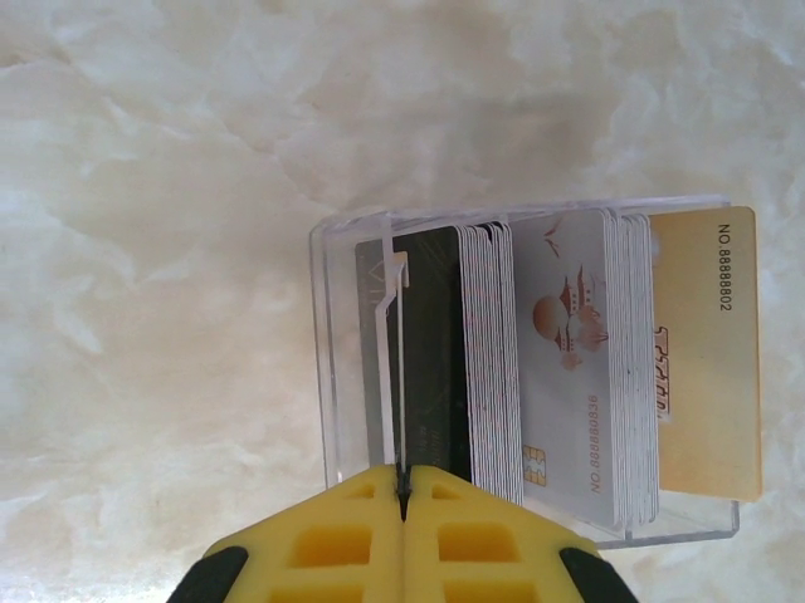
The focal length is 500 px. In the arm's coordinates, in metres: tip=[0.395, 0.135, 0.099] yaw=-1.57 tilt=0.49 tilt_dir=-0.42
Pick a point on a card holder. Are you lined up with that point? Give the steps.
Card holder: at (361, 373)
Spot straight below the gripper: (351, 402)
Gap right in the image ≈ 0.004 m
Gap up in the image ≈ 0.010 m
Image right, in the arm's axes = (cos(yaw), sin(yaw)) = (cos(-1.57), sin(-1.57)) = (0.001, -1.000)
Image up, in the arm's axes = (-sin(yaw), cos(yaw)) = (1.000, 0.001)
Move = gap right × image right + gap up × image up = 0.004 × (0.001, -1.000) + 0.010 × (1.000, 0.001) = (0.010, -0.004) m
Goal = tip + move = (0.395, 0.135) + (0.010, -0.004) = (0.405, 0.131) m
Distance to move = √(0.010² + (-0.004)²) = 0.011 m
Lined up (within 0.02 m)? 0.011 < 0.02, so yes
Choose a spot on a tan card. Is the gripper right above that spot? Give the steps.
Tan card: at (706, 256)
Spot straight below the gripper: (351, 402)
Gap right in the image ≈ 0.098 m
Gap up in the image ≈ 0.049 m
Image right, in the arm's axes = (cos(yaw), sin(yaw)) = (cos(-1.57), sin(-1.57)) = (0.001, -1.000)
Image up, in the arm's axes = (-sin(yaw), cos(yaw)) = (1.000, 0.001)
Move = gap right × image right + gap up × image up = 0.098 × (0.001, -1.000) + 0.049 × (1.000, 0.001) = (0.049, -0.098) m
Goal = tip + move = (0.395, 0.135) + (0.049, -0.098) = (0.444, 0.037) m
Distance to move = √(0.049² + (-0.098)²) = 0.110 m
Lined up (within 0.02 m)? 0.110 ≥ 0.02, so no
